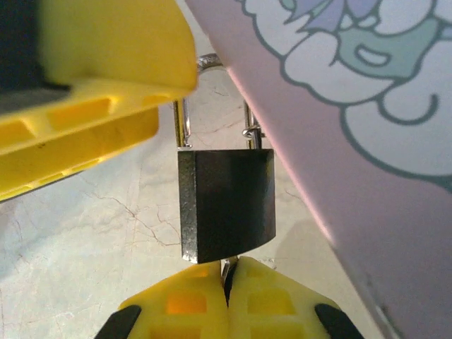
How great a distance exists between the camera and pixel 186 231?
73 millimetres

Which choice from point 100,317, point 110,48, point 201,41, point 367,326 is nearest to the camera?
point 110,48

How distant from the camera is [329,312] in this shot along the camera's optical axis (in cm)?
6.0

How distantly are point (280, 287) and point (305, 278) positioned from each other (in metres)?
0.043

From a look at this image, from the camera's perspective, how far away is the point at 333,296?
10.2cm

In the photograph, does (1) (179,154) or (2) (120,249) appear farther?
(2) (120,249)

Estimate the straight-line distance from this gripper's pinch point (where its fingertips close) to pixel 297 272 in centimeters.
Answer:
3.4

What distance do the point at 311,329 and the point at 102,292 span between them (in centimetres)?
14.1

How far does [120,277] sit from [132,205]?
4.1cm

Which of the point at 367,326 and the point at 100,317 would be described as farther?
the point at 100,317

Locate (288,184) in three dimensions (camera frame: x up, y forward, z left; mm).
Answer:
(-6, 125, -29)

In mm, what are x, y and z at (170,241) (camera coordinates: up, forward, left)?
(-38, 147, 28)

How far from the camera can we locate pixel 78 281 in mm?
171

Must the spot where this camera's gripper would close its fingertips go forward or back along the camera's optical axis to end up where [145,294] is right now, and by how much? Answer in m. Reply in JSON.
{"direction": "back", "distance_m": 0.024}

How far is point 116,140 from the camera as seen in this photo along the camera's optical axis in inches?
3.71

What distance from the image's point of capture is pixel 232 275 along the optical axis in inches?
3.09

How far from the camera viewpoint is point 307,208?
11.7cm

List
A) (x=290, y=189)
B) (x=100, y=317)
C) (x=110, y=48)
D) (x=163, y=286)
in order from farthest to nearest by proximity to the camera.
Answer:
(x=100, y=317) > (x=290, y=189) > (x=163, y=286) > (x=110, y=48)

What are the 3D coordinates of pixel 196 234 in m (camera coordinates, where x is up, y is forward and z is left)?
(-0.017, 0.072, 0.007)

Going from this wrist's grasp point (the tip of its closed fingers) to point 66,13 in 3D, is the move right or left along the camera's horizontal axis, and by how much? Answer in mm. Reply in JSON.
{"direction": "left", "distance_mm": 19}

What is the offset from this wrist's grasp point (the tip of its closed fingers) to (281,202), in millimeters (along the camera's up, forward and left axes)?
(21, 31, -25)

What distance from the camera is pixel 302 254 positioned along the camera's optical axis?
112mm

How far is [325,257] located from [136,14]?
0.103 m

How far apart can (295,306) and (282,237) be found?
0.056 m

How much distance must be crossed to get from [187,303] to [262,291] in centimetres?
2.0

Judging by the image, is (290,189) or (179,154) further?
(290,189)

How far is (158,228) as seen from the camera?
0.504 feet
